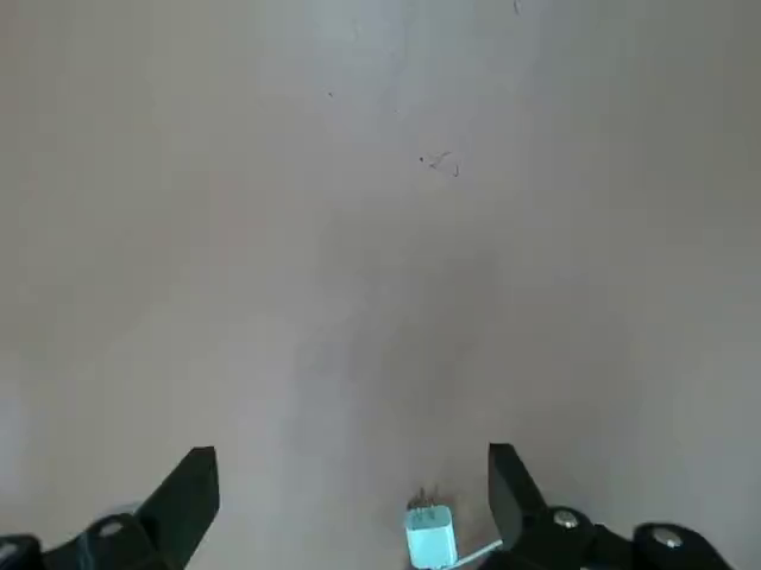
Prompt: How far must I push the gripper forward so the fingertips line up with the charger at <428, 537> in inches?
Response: 8.9 inches

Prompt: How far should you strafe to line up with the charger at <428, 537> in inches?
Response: right: 1.9 inches

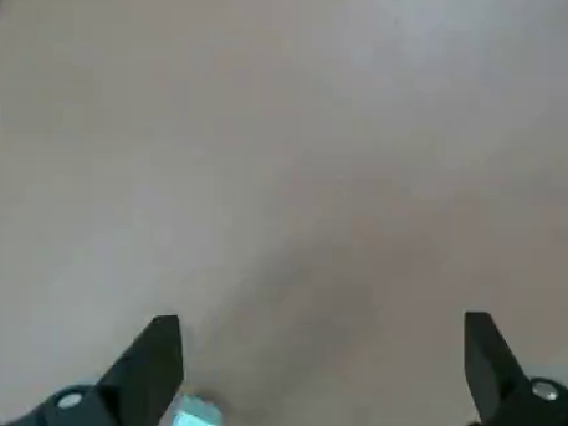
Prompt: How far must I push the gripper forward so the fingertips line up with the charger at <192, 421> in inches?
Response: 12.5 inches

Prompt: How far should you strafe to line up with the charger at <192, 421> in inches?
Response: left: 6.4 inches

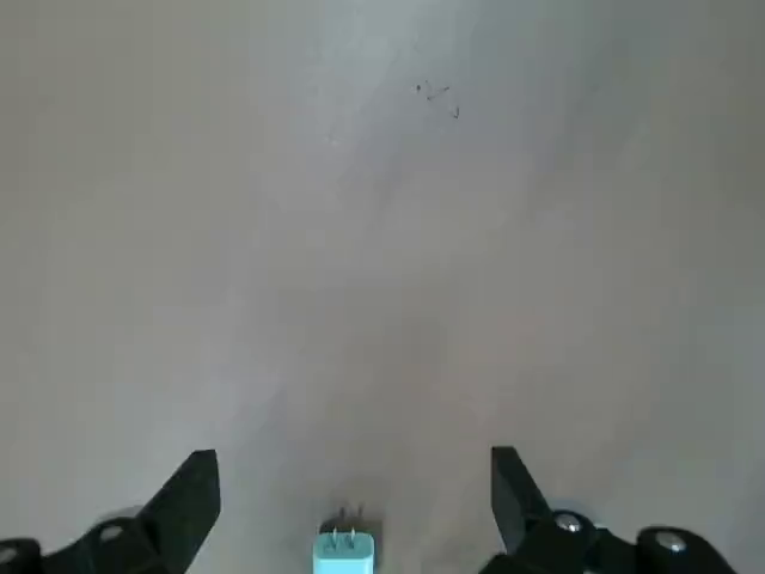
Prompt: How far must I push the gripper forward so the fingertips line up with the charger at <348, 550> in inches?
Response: 5.9 inches

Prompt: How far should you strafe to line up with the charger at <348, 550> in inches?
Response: left: 0.7 inches

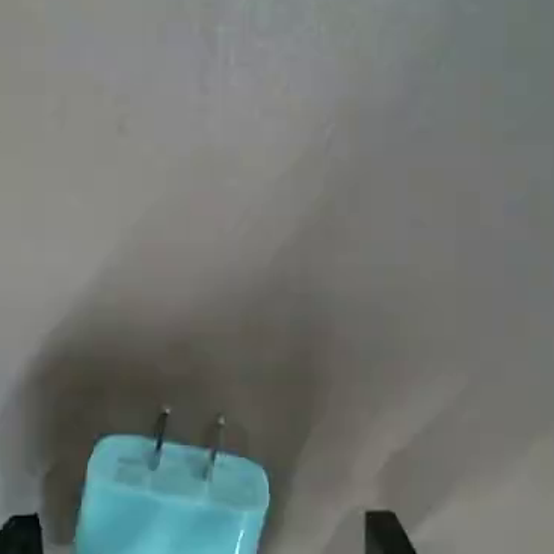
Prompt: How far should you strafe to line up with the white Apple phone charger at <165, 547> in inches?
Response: left: 0.3 inches

